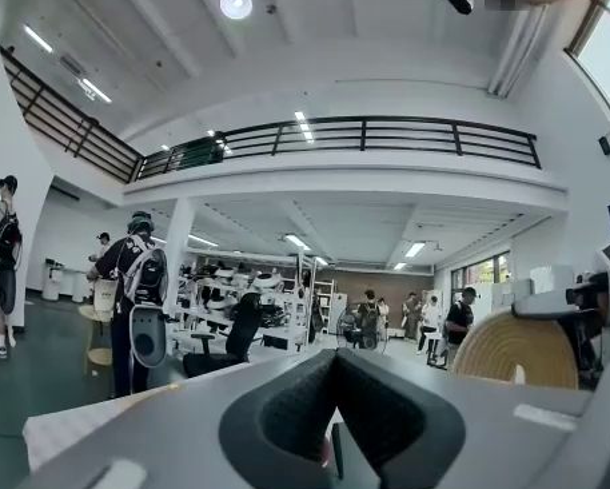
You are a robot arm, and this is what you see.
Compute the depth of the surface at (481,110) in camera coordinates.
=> About 2.39 m.
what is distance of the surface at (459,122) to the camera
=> About 2.06 m.
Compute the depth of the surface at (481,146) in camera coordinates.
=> About 1.93 m.
